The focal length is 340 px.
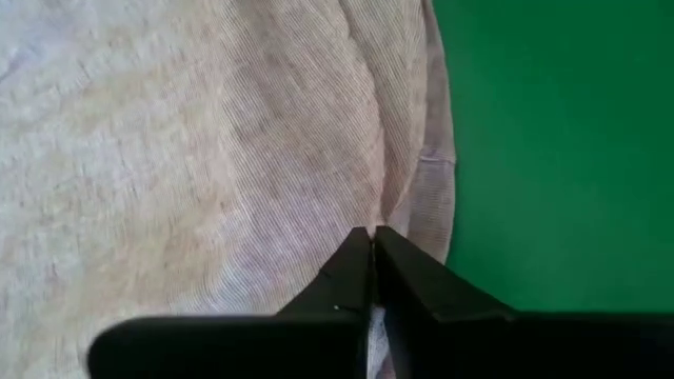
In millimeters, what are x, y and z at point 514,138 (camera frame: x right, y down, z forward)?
(71, -21, 135)

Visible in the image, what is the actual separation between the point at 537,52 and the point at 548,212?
65 millimetres

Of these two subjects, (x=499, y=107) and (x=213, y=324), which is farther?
(x=499, y=107)

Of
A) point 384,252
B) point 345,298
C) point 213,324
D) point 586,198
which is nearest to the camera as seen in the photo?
point 213,324

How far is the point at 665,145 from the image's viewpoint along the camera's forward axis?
115mm

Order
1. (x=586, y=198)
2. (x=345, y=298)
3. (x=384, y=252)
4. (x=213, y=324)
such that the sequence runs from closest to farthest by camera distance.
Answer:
1. (x=213, y=324)
2. (x=345, y=298)
3. (x=384, y=252)
4. (x=586, y=198)

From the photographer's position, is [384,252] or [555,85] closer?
[384,252]

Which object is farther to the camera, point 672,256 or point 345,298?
point 672,256

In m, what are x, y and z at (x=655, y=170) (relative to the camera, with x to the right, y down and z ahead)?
(0.108, -0.007, 0.114)

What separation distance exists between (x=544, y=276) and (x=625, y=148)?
0.173 ft

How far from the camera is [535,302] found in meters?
0.120

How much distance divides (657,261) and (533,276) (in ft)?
0.117

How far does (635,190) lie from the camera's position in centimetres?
11.5

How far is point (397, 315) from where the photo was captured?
8.1 centimetres

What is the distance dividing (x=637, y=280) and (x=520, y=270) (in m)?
0.033

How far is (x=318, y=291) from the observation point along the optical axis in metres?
0.065

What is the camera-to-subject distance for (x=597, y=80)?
12.7 cm

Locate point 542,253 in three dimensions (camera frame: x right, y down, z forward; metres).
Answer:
(0.076, 0.023, 0.125)

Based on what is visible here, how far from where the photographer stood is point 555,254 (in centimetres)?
12.3

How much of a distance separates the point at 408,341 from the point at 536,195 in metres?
0.089

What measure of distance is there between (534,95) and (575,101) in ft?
0.047

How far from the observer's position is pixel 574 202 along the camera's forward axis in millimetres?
124

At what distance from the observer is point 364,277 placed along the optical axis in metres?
0.072
